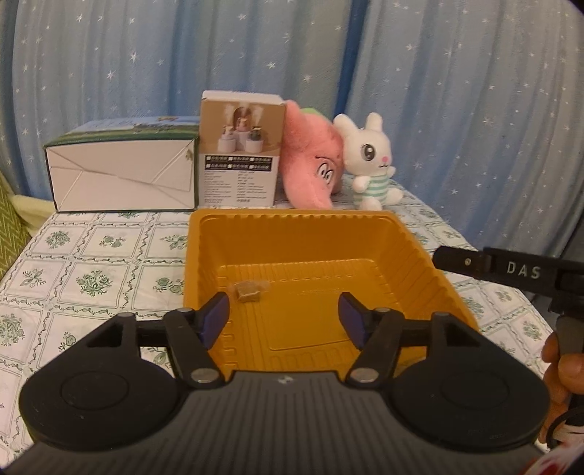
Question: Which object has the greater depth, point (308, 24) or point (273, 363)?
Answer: Point (308, 24).

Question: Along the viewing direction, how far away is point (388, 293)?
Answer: 327 mm.

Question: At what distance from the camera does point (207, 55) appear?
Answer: 585 mm.

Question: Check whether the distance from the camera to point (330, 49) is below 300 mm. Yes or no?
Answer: No.

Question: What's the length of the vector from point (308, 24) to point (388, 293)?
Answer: 572 mm.

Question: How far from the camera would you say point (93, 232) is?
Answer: 336 mm.

